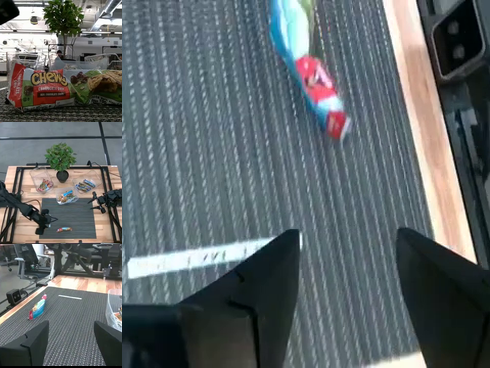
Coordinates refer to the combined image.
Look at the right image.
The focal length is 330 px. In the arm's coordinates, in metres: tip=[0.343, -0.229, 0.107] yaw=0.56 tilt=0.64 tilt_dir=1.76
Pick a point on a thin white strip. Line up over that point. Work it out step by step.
Thin white strip: pixel (201, 259)
Where the gripper would land: (292, 256)
Error right in the image: about -0.057 m
Error up in the image: about -0.003 m
Image right, in the arm's axes = (cos(yaw), sin(yaw)) = (cos(0.56), sin(0.56)) = (0.847, 0.531)
Image up, in the arm's axes = (-sin(yaw), cos(yaw)) = (-0.531, 0.847)
Move = error right * image right + error up * image up = -0.057 * (0.847, 0.531) + (-0.003) * (-0.531, 0.847) = (-0.047, -0.033) m
Target = tip + move = (0.343, -0.229) + (-0.047, -0.033) = (0.296, -0.262) m
Length of the move = sqrt((-0.047)^2 + (-0.033)^2) = 0.057 m
Lined up to begin with (within 0.02 m)? 0.057 >= 0.02, so no
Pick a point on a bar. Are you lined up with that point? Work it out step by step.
Bar: pixel (310, 70)
Where the gripper would land: (292, 256)
Error right in the image: about 0.002 m
Error up in the image: about 0.113 m
Image right, in the arm's axes = (cos(yaw), sin(yaw)) = (cos(0.56), sin(0.56)) = (0.847, 0.531)
Image up, in the arm's axes = (-sin(yaw), cos(yaw)) = (-0.531, 0.847)
Move = error right * image right + error up * image up = 0.002 * (0.847, 0.531) + 0.113 * (-0.531, 0.847) = (-0.058, 0.097) m
Target = tip + move = (0.343, -0.229) + (-0.058, 0.097) = (0.285, -0.132) m
Length of the move = sqrt((-0.058)^2 + 0.097^2) = 0.113 m
Lined up (within 0.02 m)? 0.113 >= 0.02, so no
